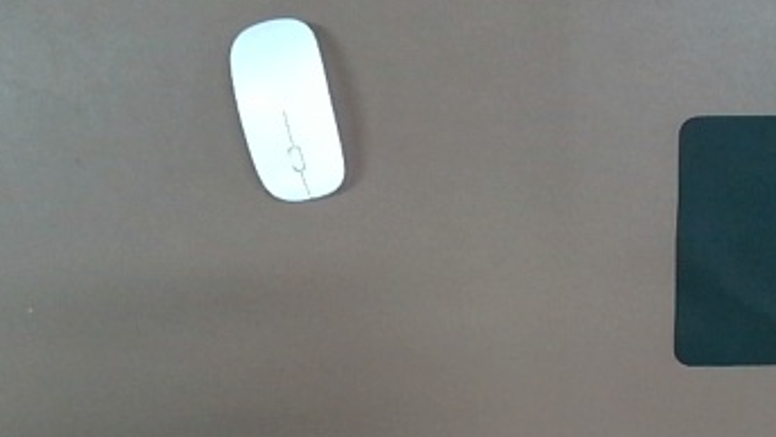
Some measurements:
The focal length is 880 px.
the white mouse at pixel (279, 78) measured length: 114 mm
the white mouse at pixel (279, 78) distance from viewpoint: 552 mm
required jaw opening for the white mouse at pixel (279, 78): 60 mm
